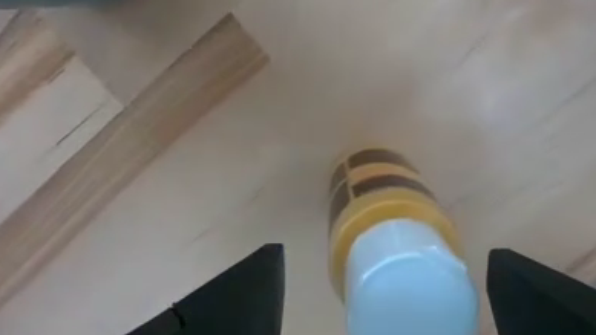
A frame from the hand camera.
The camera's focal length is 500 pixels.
extra depth of point (49, 57) over the yellow white-capped bottle located at (396, 260) - 3.9 inches
farther one between point (164, 247) and point (457, 271) - point (164, 247)
point (207, 57) depth (from camera) - 7.4 inches
sensor-to-point (248, 74) distance - 7.4 inches
